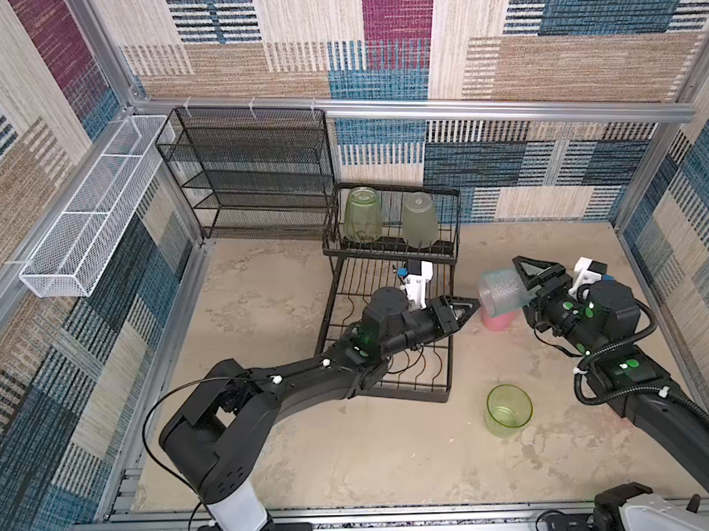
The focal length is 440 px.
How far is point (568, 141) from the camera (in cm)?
108.3
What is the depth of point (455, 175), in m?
1.161
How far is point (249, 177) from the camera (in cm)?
114.3
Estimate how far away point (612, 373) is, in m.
0.588
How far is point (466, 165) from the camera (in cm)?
113.3
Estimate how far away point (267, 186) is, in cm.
116.4
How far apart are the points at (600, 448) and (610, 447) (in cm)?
1.9
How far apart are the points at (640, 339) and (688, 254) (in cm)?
53.3
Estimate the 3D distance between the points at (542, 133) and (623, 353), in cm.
62.9
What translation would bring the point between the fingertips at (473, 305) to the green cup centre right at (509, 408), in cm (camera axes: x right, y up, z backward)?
9.0, -21.6, -9.1
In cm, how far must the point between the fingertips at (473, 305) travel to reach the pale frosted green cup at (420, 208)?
21.4
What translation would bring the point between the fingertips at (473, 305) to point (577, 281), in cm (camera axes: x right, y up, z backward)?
15.4, 4.7, 8.3
